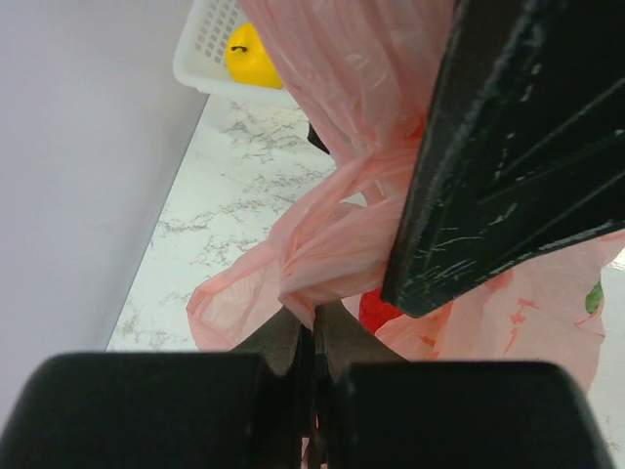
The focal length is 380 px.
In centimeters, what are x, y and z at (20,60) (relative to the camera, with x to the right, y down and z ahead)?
(-31.4, -18.5, 40.0)

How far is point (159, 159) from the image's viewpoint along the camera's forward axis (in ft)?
1.861

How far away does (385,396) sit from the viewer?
0.104 feet

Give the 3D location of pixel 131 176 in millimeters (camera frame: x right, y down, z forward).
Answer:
(-265, -85, 541)

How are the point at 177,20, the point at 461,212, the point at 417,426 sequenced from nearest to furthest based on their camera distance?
1. the point at 417,426
2. the point at 461,212
3. the point at 177,20

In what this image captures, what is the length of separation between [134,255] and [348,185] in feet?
1.846

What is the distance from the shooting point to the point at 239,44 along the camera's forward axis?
0.446 metres

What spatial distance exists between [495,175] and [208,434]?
5.7 cm

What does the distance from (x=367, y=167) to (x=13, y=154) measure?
0.483 metres

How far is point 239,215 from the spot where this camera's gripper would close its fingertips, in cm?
36.8

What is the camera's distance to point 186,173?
565 millimetres

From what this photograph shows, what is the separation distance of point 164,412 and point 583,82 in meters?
0.065

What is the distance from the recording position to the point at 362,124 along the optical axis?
98mm

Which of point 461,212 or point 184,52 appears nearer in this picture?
point 461,212

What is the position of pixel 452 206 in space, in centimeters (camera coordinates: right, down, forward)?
(2.4, -0.5, 6.7)

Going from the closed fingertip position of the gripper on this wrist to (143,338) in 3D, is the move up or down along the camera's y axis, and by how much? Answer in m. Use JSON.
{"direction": "down", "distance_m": 0.129}

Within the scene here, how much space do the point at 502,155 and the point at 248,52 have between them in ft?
1.462

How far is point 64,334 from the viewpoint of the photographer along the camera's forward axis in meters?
0.543

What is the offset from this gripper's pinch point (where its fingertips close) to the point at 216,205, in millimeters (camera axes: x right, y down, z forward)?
(-137, -60, 374)

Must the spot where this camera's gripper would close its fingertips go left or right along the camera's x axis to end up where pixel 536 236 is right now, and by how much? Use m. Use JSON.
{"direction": "right", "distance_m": 0.048}

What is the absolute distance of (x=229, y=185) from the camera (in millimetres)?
519

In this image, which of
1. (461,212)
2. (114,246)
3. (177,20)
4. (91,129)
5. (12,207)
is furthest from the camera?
(114,246)

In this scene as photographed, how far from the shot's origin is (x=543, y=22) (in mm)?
44

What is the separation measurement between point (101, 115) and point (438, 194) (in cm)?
53.1

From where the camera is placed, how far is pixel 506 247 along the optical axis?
8.4 cm

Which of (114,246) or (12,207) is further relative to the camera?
(114,246)

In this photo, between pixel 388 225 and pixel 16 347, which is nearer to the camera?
pixel 388 225
